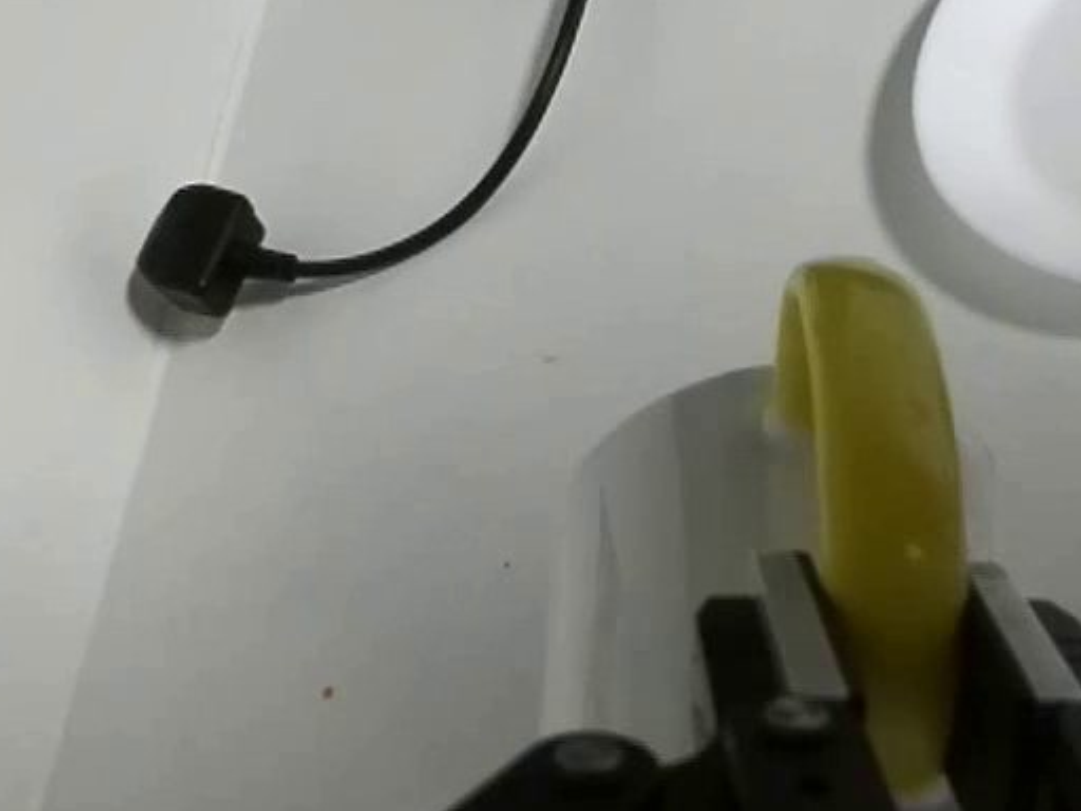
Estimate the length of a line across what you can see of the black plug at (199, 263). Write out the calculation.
Real size ~ 5.0 cm
Edges: (162, 294), (257, 217)
Apparent size = sqrt((257 - 162)**2 + (294 - 217)**2) = 122 px
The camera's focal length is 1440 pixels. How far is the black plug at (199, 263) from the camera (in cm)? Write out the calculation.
Distance = focal length * real size / apparent size = 1440 * 5.0 / 122 = 59.0 cm
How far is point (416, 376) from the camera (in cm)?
54.5
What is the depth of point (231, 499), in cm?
56.3
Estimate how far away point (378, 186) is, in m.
0.610
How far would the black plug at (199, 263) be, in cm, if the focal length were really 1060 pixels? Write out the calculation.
Distance = focal length * real size / apparent size = 1060 * 5.0 / 122 = 43.4 cm
